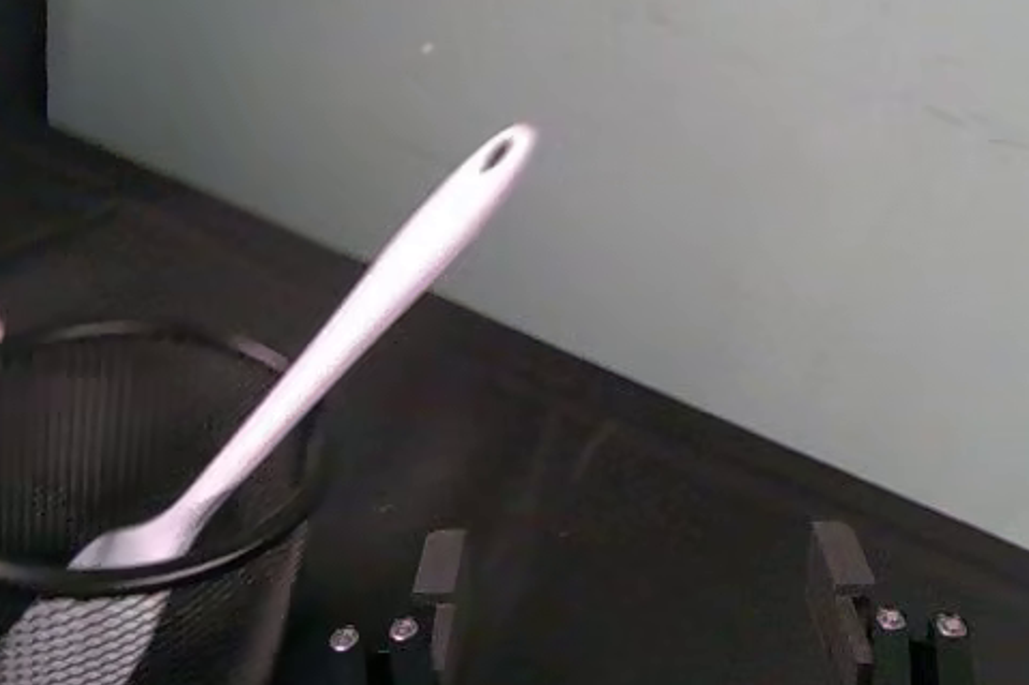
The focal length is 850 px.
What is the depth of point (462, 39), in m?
0.74
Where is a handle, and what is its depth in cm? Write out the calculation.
Pixel: (450, 217)
Edge pixels: (179, 510), (531, 131)
Apparent span = sqrt((531 - 179)**2 + (510 - 131)**2) = 517 px
Actual span ~ 13.1 cm
Distance = focal length * actual span / apparent span = 850 * 13.1 / 517 = 21.5 cm
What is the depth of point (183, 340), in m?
0.23
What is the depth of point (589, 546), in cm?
34.3
